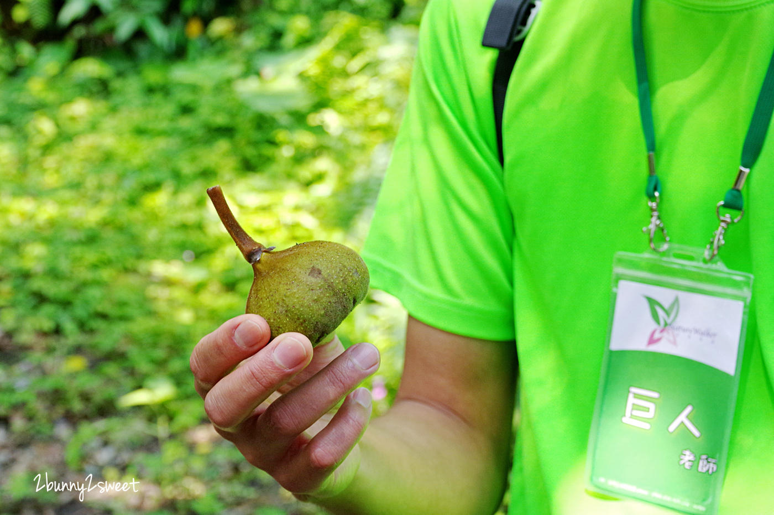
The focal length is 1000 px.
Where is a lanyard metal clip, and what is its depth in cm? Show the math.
Location: (655, 225)
Endpoints: (653, 192), (659, 251)
Apparent size = sqrt((659 - 653)^2 + (251 - 192)^2) = 59 px
Physical size: about 3.2 cm
Depth = focal length * physical size / apparent size = 1000 * 3.2 / 59 = 54.2 cm
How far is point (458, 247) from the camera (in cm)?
60.8
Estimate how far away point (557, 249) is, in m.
0.569
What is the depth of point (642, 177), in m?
0.549
